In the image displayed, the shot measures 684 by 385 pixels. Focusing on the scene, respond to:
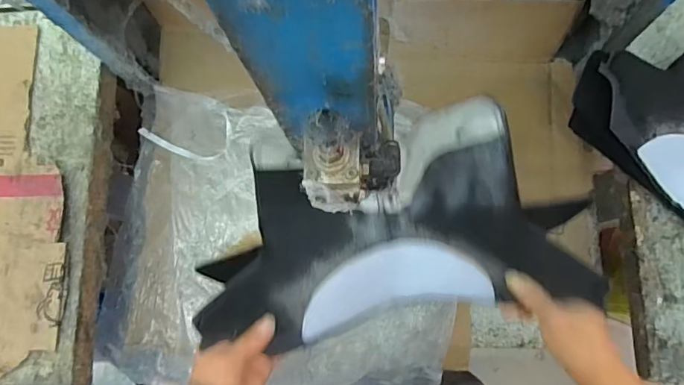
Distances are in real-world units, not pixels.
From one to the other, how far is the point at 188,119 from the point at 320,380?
418mm

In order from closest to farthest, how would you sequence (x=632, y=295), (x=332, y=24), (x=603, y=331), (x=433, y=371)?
(x=332, y=24), (x=603, y=331), (x=632, y=295), (x=433, y=371)

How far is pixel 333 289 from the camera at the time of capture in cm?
43.6

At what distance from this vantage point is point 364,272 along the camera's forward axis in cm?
44.7

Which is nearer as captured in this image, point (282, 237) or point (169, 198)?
point (282, 237)

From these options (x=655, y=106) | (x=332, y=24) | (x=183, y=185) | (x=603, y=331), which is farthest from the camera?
(x=183, y=185)

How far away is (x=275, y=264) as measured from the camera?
0.418m

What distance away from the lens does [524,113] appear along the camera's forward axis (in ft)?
2.253

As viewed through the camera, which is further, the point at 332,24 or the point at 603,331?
the point at 603,331

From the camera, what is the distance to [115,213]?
2.280ft

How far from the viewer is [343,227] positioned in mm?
438

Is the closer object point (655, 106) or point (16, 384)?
point (655, 106)

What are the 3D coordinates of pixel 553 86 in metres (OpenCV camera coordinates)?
(0.309, -0.155, 0.678)

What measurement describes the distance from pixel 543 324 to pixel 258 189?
280 mm

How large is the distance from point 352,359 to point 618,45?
1.679ft

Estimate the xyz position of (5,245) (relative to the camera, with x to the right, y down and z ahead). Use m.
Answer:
(-0.429, 0.067, 0.592)

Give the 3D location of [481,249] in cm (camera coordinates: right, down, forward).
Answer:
(13.0, 5.3, 43.2)

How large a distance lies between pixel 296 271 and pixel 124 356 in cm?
37.9

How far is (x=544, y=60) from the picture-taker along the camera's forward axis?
679mm

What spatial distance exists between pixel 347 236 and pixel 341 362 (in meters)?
0.263

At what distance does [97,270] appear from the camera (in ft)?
1.986

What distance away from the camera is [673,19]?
1.982 ft

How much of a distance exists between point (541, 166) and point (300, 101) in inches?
20.95
